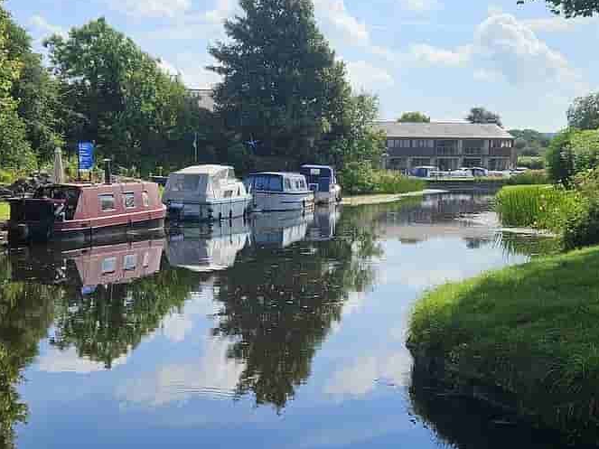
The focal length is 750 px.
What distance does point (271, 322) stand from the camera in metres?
11.7

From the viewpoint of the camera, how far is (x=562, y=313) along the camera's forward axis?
8053 mm

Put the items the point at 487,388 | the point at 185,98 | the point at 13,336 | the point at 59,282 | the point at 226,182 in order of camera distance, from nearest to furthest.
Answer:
the point at 487,388 → the point at 13,336 → the point at 59,282 → the point at 226,182 → the point at 185,98

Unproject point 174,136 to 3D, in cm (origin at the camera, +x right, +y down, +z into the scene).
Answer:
(-802, -563, 4816)

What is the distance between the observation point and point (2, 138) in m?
27.3

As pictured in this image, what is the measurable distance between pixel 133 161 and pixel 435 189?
3137 cm

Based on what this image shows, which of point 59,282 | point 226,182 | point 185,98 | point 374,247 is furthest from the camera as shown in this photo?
point 185,98

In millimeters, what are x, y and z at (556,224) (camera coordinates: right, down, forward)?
(6815, 0, 20104)

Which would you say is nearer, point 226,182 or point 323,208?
point 226,182

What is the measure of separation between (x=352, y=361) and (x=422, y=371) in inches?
54.3

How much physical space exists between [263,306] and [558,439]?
7018mm

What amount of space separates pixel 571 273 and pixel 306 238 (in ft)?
51.3

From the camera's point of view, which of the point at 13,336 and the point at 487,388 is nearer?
the point at 487,388

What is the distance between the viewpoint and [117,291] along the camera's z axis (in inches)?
571

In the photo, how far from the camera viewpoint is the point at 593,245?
552 inches

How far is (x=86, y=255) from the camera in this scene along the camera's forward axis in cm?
1974

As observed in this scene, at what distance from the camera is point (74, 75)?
1940 inches

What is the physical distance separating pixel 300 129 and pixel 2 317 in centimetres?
3639

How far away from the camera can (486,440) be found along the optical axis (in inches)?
270

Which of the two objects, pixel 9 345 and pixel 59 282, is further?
pixel 59 282

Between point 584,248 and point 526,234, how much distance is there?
35.7 feet

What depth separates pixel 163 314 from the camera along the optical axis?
12.4 m

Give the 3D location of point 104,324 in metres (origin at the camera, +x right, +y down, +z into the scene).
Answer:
(-3.02, 1.55, 11.59)
